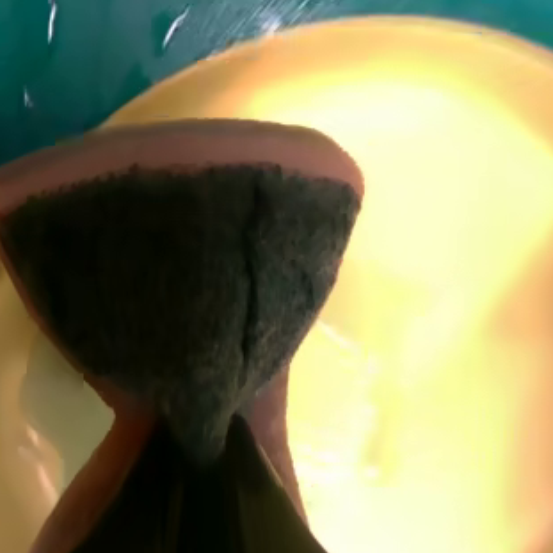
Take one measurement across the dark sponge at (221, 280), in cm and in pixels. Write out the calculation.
Physical span ~ 4.2 cm
Edge pixels: (100, 179), (298, 344)
Span in the image = sqrt((298 - 100)**2 + (344 - 179)**2) = 258 px
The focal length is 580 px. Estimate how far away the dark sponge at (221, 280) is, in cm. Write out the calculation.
Distance = focal length * physical span / span in the image = 580 * 4.2 / 258 = 9.4 cm
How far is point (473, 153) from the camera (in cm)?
14.1
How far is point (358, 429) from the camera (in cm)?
15.5
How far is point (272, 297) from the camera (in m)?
0.092
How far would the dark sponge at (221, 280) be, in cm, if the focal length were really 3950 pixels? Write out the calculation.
Distance = focal length * physical span / span in the image = 3950 * 4.2 / 258 = 64.3 cm
